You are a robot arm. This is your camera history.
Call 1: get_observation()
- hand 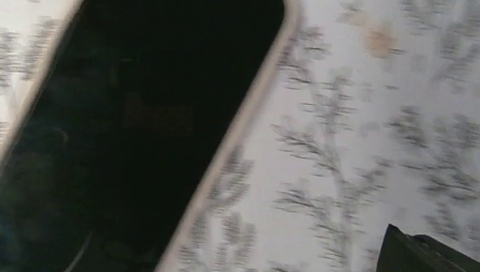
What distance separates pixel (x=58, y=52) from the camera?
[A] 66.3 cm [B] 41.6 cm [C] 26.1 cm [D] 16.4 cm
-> [D] 16.4 cm
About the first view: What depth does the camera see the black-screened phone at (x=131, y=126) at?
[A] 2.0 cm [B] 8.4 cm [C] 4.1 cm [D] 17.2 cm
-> [D] 17.2 cm
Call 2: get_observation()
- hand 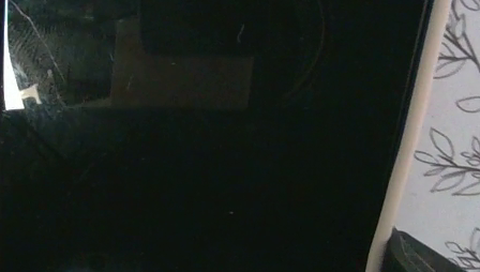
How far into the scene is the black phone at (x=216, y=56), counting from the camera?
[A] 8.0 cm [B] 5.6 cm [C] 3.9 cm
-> [A] 8.0 cm
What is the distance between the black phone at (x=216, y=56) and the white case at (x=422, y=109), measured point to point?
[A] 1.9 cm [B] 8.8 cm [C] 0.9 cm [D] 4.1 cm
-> [D] 4.1 cm
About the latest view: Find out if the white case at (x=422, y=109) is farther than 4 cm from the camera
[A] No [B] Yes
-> [B] Yes
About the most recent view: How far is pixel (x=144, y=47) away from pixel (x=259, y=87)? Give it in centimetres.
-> 2.2 cm
